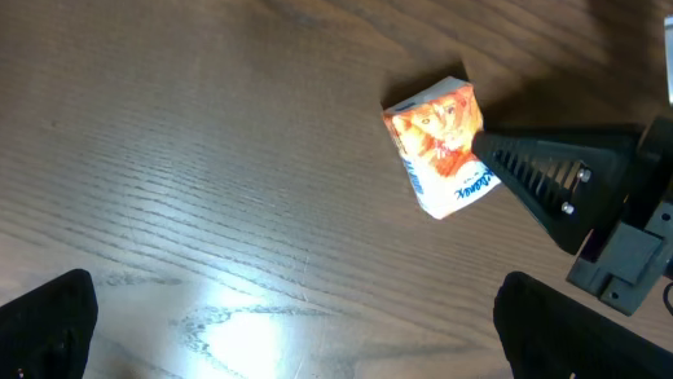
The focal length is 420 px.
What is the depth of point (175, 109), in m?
0.262
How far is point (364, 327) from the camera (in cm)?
29.7
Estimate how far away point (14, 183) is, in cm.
26.2
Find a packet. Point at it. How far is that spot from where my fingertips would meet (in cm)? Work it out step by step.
Where the fingertips would meet: pixel (289, 295), depth ~ 9.5 cm
Packet: pixel (435, 120), depth ~ 24.4 cm
Ahead = object depth - fingertip depth = 24.4 - 9.5 = 14.9 cm
Right of the fingertips ~ 8.3 cm
Down from the fingertips ~ -4.9 cm
Distance = sqrt(ahead**2 + right**2 + down**2) = sqrt(14.9**2 + 8.3**2 + (-4.9)**2) = 17.7 cm
